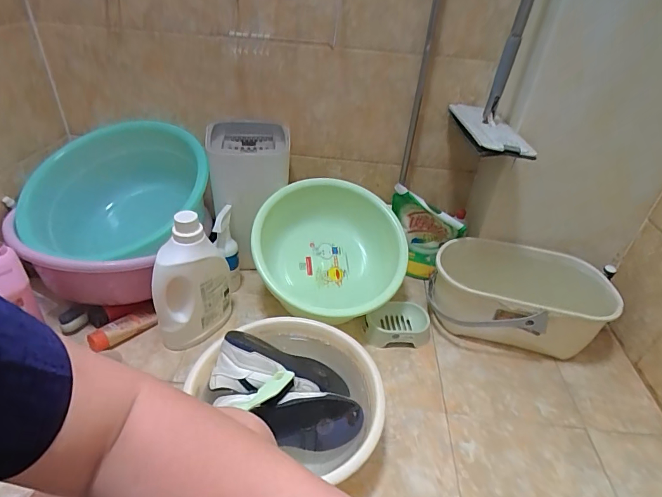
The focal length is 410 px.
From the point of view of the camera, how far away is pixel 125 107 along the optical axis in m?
1.101

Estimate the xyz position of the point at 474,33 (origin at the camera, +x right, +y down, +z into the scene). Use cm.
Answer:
(32.5, -48.7, 92.2)

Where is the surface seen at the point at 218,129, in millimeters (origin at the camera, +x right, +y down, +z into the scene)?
(-289, -305, 1047)

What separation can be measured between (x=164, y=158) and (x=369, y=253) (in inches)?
22.75

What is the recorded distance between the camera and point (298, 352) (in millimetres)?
853

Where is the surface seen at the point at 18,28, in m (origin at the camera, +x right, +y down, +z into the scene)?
(-0.682, -0.479, 0.888)

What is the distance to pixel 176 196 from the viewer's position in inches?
42.72

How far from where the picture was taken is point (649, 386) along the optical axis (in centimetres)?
88.1

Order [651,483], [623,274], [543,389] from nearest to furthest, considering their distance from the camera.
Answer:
[651,483]
[543,389]
[623,274]

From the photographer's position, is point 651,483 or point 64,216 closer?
point 651,483

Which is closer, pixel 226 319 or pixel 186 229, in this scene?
pixel 186 229

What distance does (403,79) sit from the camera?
105.7cm

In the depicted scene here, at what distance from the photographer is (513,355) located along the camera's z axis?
0.970 m

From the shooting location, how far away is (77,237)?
1.009 meters

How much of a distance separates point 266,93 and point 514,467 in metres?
0.968

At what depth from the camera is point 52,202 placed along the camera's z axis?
950mm

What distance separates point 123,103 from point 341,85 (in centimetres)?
58.4

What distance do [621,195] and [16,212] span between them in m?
1.405

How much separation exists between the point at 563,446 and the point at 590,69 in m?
0.760

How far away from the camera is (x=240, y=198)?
1104 millimetres

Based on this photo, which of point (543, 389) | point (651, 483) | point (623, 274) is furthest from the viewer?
point (623, 274)

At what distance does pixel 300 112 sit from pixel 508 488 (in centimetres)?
96.1

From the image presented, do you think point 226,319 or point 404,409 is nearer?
point 404,409
